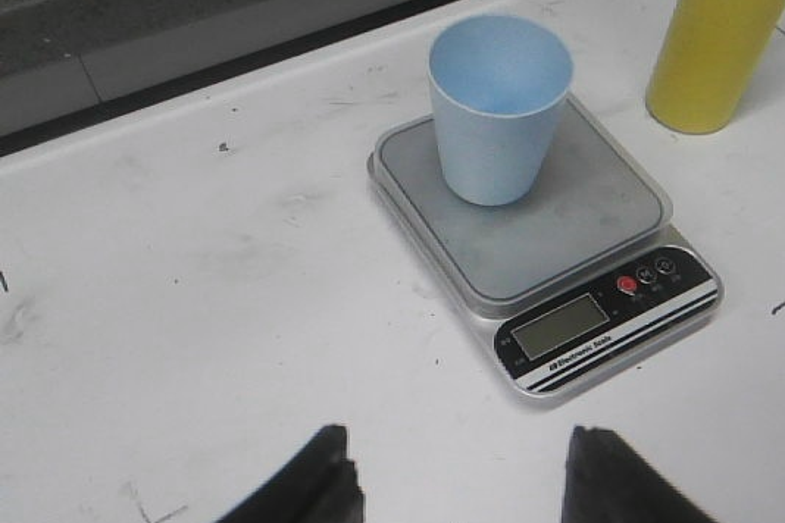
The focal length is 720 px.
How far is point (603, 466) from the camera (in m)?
0.11
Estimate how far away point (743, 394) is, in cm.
41.2
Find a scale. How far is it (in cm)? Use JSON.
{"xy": [574, 279], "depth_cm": 41.5}
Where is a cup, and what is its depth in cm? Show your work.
Pixel: (497, 66)
Edges: (430, 89), (554, 128)
Span in pixels = √((554 - 430)² + (128 - 89)²) = 130 px
True span ≈ 6.6 cm
Distance from the camera = focal length × true span / span in pixels = 720 × 6.6 / 130 = 36.6 cm
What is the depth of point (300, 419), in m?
0.39
